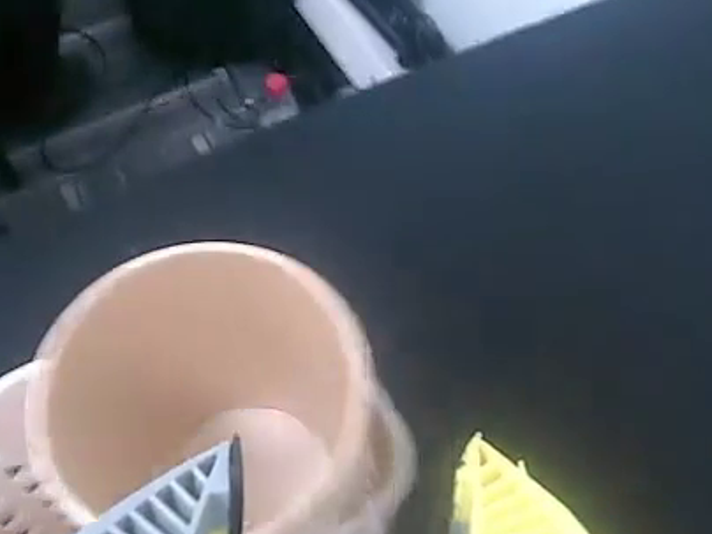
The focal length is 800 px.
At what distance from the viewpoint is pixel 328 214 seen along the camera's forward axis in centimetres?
41.7

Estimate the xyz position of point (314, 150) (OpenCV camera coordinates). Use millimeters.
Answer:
(-23, -63, 438)

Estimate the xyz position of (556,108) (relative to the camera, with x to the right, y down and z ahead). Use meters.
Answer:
(0.107, -0.085, 0.444)

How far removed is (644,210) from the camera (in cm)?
41.0

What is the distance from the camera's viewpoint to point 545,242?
1.321 ft

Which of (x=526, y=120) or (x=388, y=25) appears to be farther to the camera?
(x=388, y=25)

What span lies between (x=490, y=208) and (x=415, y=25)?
0.733 metres

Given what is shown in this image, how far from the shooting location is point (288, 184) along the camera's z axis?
0.428 metres

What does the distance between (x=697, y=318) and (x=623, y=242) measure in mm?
50

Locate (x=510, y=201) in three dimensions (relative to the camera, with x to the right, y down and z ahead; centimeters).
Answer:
(7.8, -3.3, 41.5)

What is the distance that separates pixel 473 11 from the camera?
106.3 cm

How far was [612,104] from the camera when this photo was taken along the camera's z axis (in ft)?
1.457

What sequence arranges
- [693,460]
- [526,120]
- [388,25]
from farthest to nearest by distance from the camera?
[388,25] > [526,120] > [693,460]

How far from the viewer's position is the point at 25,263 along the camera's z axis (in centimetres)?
40.9

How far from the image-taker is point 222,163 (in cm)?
43.6

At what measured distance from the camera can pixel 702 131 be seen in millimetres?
433

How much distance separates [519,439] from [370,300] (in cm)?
9.5

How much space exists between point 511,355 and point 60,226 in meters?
0.242

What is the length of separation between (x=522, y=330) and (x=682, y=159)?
0.429ft

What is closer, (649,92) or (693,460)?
(693,460)

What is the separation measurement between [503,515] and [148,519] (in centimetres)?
4.7

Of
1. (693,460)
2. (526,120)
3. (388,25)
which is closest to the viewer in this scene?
(693,460)

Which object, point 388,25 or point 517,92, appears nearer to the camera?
point 517,92
